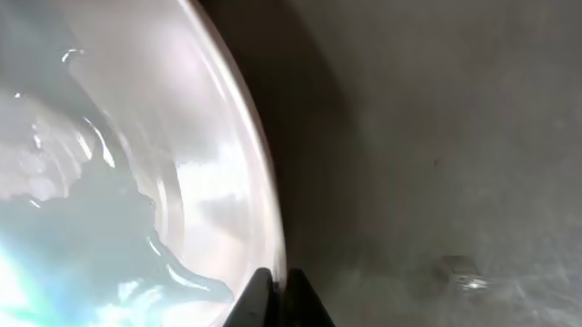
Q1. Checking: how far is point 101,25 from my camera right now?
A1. 91 millimeters

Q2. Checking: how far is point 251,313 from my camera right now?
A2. 70 millimeters

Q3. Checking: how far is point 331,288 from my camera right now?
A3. 109 millimeters

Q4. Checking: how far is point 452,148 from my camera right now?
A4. 84 millimeters

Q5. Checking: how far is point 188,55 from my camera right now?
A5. 89 millimeters

